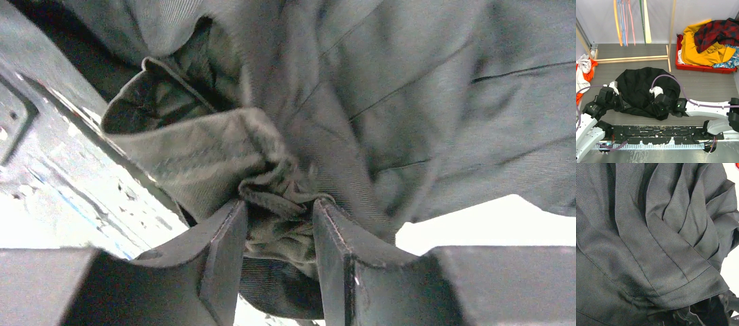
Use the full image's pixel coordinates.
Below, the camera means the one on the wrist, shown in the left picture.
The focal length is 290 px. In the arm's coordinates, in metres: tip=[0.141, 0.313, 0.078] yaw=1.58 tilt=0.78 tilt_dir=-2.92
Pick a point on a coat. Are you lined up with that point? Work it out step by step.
Coat: pixel (278, 203)
Spot straight below the gripper: (278, 202)
Gap right in the image ≈ 0.003 m
Gap up in the image ≈ 0.002 m
Image right, in the arm's axes = (cos(yaw), sin(yaw)) = (cos(1.58), sin(1.58)) = (-0.009, 1.000)
Image up, in the arm's axes = (-sin(yaw), cos(yaw)) = (-1.000, -0.009)
Move = gap right × image right + gap up × image up = 0.003 × (-0.009, 1.000) + 0.002 × (-1.000, -0.009) = (-0.002, 0.003) m
Goal = tip + move = (0.141, 0.313) + (-0.002, 0.003) = (0.139, 0.316) m
Length of the move = √((-0.002)² + 0.003²) = 0.004 m
Lined up (within 0.02 m)? 0.004 < 0.02, so yes
